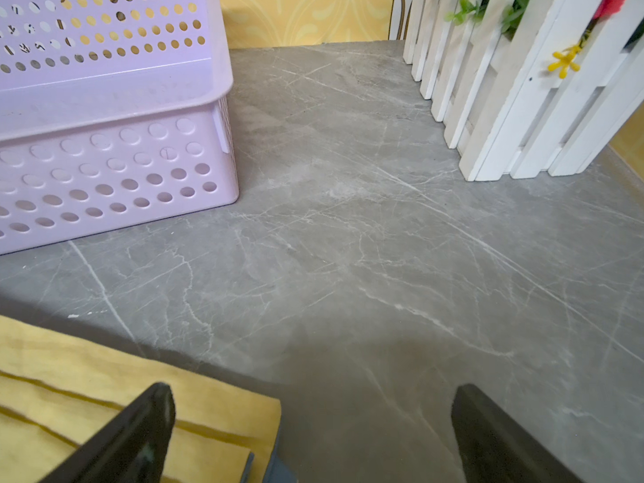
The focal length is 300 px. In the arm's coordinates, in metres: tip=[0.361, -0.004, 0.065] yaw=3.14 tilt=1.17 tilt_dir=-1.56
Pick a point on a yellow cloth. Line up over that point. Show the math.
Yellow cloth: at (39, 383)
Where the gripper would land: (308, 431)
Error right in the picture ≈ -0.130 m
Error up in the picture ≈ 0.017 m
Picture right, in the arm's axes = (cos(yaw), sin(yaw)) = (cos(3.14), sin(3.14)) = (-1.000, 0.002)
Picture up, in the arm's axes = (-sin(yaw), cos(yaw)) = (-0.002, -1.000)
Move = error right × picture right + error up × picture up = -0.130 × (-1.000, 0.002) + 0.017 × (-0.002, -1.000) = (0.130, -0.017) m
Goal = tip + move = (0.361, -0.004) + (0.130, -0.017) = (0.491, -0.021) m
Distance to move = √(0.130² + (-0.017)²) = 0.131 m
Lined up before the move (within 0.02 m)? 0.131 ≥ 0.02, so no
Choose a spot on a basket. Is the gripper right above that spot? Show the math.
Basket: at (107, 67)
Where the gripper would land: (308, 431)
Error right in the picture ≈ -0.227 m
Error up in the picture ≈ 0.325 m
Picture right, in the arm's axes = (cos(yaw), sin(yaw)) = (cos(3.14), sin(3.14)) = (-1.000, 0.002)
Picture up, in the arm's axes = (-sin(yaw), cos(yaw)) = (-0.002, -1.000)
Move = error right × picture right + error up × picture up = -0.227 × (-1.000, 0.002) + 0.325 × (-0.002, -1.000) = (0.226, -0.325) m
Goal = tip + move = (0.361, -0.004) + (0.226, -0.325) = (0.587, -0.329) m
Distance to move = √(0.226² + (-0.325)²) = 0.396 m
Lined up (within 0.02 m)? 0.396 ≥ 0.02, so no
